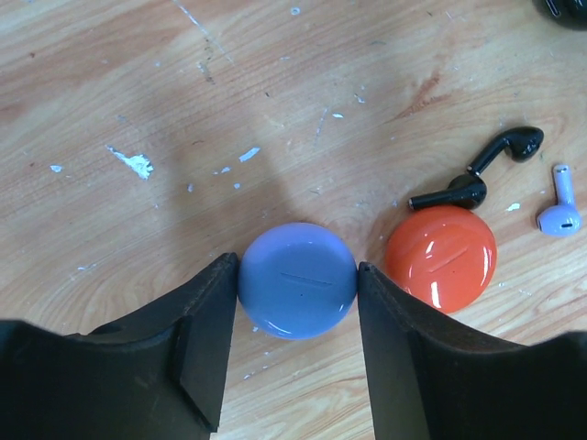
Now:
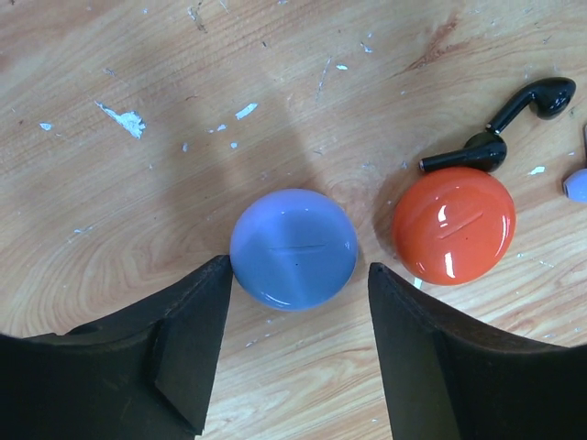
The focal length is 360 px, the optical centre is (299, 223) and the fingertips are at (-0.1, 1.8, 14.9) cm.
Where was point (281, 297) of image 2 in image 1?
[283, 325]
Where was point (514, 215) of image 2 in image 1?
[495, 249]
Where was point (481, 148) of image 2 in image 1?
[463, 188]
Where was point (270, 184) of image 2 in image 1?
[270, 222]
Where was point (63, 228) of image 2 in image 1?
[66, 266]
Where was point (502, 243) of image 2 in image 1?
[485, 274]
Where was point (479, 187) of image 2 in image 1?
[463, 224]
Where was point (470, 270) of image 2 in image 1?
[456, 301]
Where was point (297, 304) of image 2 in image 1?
[297, 333]
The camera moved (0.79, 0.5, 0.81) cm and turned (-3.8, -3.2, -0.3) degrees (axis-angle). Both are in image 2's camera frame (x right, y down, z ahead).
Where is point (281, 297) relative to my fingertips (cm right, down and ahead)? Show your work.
In image 1: (283, 325)
Lens distortion: small
Corrected for the turn = (283, 325) rotated by (3.8, 3.2, 0.3) degrees = (303, 300)
Shift in x = 303 - 281 = 22 px
Pixels from centre = 303 - 299 = 4 px
Depth = (focal length · move right - pixels from centre · move ahead) / shift = (360 · 0.79 - 4 · 0.81) / 22 = (284.4 - 3.24) / 22 = 281.16 / 22 = 12.8 cm
Right of the camera = (x - centre x) · depth / focal length = (281 - 299) · 12.8 / 360 = -0.6 cm
Down from the camera = (y - centre y) · depth / focal length = (297 - 223) · 12.8 / 360 = 2.6 cm
From the fingertips = (right, down, depth) - fingertips = (-0.6, 2.6, 12.8) - (-0.1, 1.8, 14.9) = (-0.5, 0.8, -2.1) cm
Would closing now pinch that exact spot? maybe
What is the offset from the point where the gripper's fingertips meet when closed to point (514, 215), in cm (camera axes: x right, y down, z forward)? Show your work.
In image 1: (495, 249)
Lens distortion: small
Corrected for the turn = (495, 249) rotated by (3.8, 3.2, 0.3) degrees = (521, 227)
Shift in y = 227 - 215 = 12 px
Pixels from centre = 227 - 223 = 4 px
Depth = (focal length · move down - pixels from centre · move ahead) / shift = (360 · 0.5 - 4 · 0.81) / 12 = (180 - 3.24) / 12 = 176.76 / 12 = 14.7 cm
Right of the camera ≈ 8.9 cm
Down from the camera ≈ -0.3 cm
From the fingertips = (right, down, depth) - fingertips = (8.9, -0.3, 14.7) - (-0.1, 1.8, 14.9) = (9.0, -2.1, -0.2) cm
Would closing now pinch that exact spot? no
